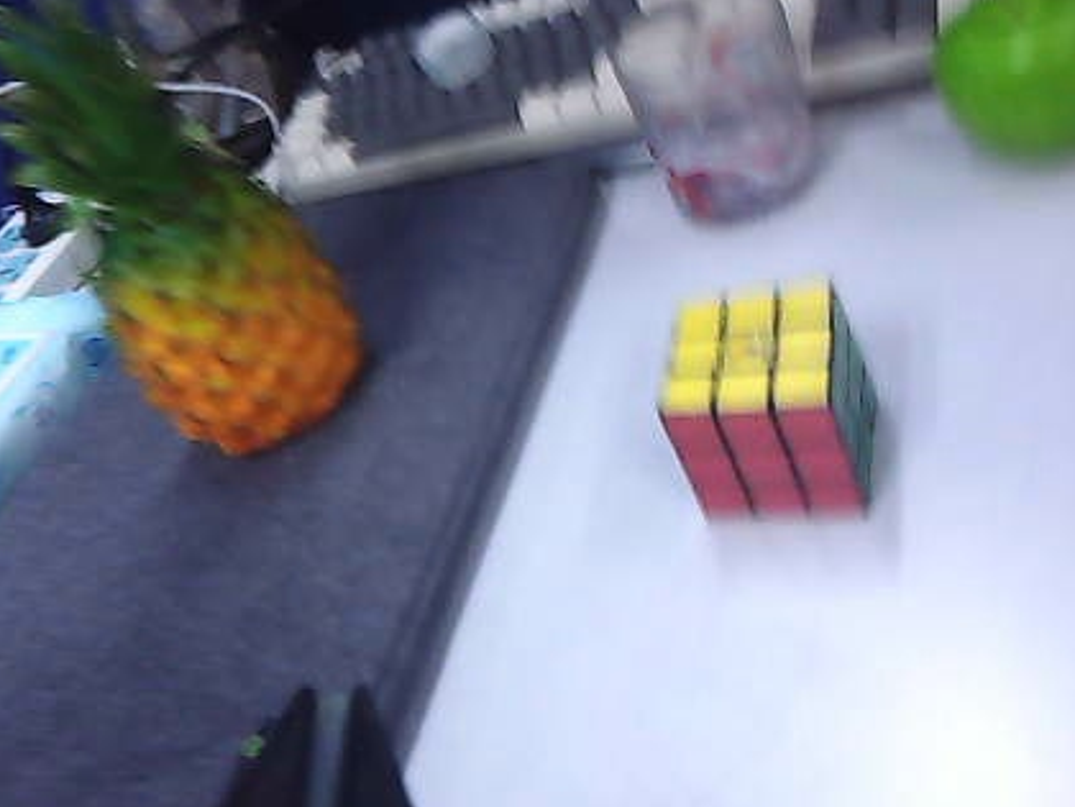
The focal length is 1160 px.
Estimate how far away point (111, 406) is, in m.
0.633
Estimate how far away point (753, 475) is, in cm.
40.1
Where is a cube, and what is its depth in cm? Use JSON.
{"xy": [769, 388], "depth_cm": 38.4}
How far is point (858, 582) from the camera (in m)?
0.378
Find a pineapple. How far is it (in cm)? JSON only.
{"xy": [234, 324], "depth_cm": 49.6}
